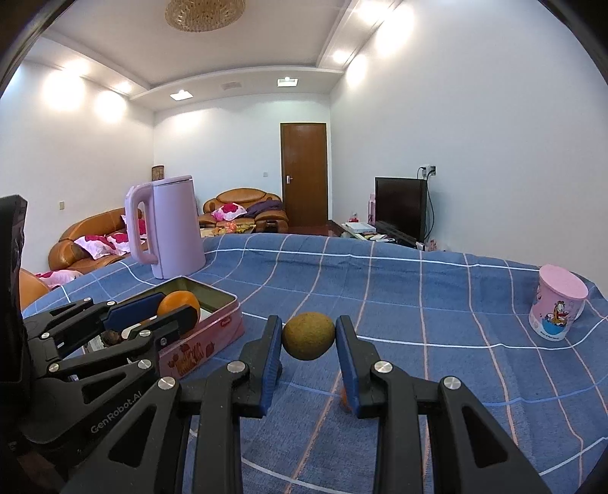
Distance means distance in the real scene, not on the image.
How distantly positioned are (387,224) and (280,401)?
1983mm

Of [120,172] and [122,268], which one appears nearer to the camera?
[122,268]

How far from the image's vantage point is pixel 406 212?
163.5 centimetres

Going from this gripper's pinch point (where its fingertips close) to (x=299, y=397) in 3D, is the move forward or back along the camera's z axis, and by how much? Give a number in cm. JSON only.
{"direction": "forward", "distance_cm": 5.6}

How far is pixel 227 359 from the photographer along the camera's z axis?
0.23 m

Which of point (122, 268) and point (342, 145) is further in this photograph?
point (342, 145)

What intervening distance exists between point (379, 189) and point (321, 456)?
215.2 centimetres

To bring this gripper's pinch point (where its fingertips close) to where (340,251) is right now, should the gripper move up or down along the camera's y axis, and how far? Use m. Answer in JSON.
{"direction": "up", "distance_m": 0.055}

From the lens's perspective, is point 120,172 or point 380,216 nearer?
point 380,216

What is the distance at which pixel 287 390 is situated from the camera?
0.637ft

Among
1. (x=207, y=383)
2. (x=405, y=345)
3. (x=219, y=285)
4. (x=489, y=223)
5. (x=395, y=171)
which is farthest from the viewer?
(x=395, y=171)

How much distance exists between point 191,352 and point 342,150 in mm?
3833

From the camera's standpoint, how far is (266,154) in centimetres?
398.8

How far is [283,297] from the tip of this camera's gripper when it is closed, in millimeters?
242

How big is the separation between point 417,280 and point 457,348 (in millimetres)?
150

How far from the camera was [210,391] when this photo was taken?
6.4 cm

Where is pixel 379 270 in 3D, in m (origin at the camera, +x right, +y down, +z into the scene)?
(0.123, 0.016, 0.383)

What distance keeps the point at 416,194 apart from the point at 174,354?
1.66 m

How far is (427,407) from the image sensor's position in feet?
0.20

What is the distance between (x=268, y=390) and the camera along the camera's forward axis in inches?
2.95

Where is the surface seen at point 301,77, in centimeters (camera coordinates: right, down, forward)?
(-7.8, -308.9, 301.8)

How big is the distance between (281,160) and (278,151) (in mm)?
180

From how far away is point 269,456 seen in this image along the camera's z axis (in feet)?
0.42

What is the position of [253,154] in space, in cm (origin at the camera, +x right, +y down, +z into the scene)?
(-99.1, -198.4, 394.6)

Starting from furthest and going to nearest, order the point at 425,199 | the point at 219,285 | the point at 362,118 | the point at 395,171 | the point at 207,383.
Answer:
the point at 362,118
the point at 395,171
the point at 425,199
the point at 219,285
the point at 207,383

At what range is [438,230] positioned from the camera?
1.47 m

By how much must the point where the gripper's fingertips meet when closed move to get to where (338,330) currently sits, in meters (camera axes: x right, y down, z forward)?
(0.015, -0.003, -0.019)
